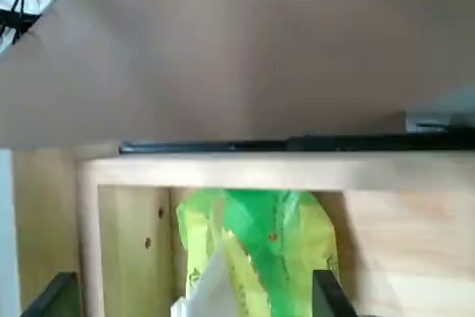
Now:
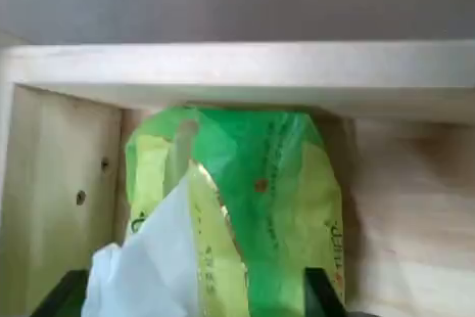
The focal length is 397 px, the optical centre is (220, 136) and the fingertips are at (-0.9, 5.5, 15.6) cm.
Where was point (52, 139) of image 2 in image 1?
[125, 209]
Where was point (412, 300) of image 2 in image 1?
[395, 299]
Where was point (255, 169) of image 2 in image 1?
[268, 226]
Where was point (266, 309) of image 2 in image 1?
out of view
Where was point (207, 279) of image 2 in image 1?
[242, 307]
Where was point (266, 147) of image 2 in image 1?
[274, 212]
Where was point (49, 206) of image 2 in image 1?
[128, 255]
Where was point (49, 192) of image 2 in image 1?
[127, 247]
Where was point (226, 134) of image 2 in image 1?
[244, 207]
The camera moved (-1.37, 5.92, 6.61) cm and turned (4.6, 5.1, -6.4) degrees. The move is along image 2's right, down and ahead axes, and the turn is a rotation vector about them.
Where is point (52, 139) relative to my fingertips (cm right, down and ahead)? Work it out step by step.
Same point in image 1: (125, 209)
Lens distortion: small
Without the rotation = (125, 209) rotated by (-4.6, -5.1, 6.4) degrees = (75, 231)
Disparity in y = 231 − 139 = 92 px
Pixels from centre = 231 − 136 = 95 px
Depth = (focal length × move down − pixels from centre × move ahead) ÷ disparity = (397 × 5.92 − 95 × 6.61) ÷ 92 = (2350.24 − 627.95) ÷ 92 = 1722.29 ÷ 92 = 18.7 cm
Right of the camera = (x − centre x) × depth ÷ focal length = (52 − 220) × 18.7 ÷ 397 = -7.9 cm
Down from the camera = (y − centre y) × depth ÷ focal length = (139 − 136) × 18.7 ÷ 397 = 0.1 cm
Offset = (right, down, depth) − fingertips = (-7.9, 0.1, 18.7) − (-0.9, 5.5, 15.6) = (-7.0, -5.4, 3.1) cm
Would closing now pinch that exact spot? no
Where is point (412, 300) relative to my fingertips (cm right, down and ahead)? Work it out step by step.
Same point in image 1: (395, 299)
Lens distortion: small
Without the rotation = (395, 299) rotated by (-4.6, -5.1, 6.4) degrees = (339, 348)
Disparity in x = 339 − 412 = -73 px
Pixels from centre = 339 − 220 = 119 px
Depth = (focal length × move right − pixels from centre × move ahead) ÷ disparity = (397 × (-1.37) − 119 × 6.61) ÷ (-73) = (-543.89 − 786.59) ÷ (-73) = -1330.48 ÷ (-73) = 18.2 cm
Right of the camera = (x − centre x) × depth ÷ focal length = (412 − 220) × 18.2 ÷ 397 = 8.8 cm
Down from the camera = (y − centre y) × depth ÷ focal length = (300 − 136) × 18.2 ÷ 397 = 7.5 cm
Offset = (right, down, depth) − fingertips = (8.8, 7.5, 18.2) − (-0.9, 5.5, 15.6) = (9.7, 2.0, 2.6) cm
Would closing now pinch that exact spot? no
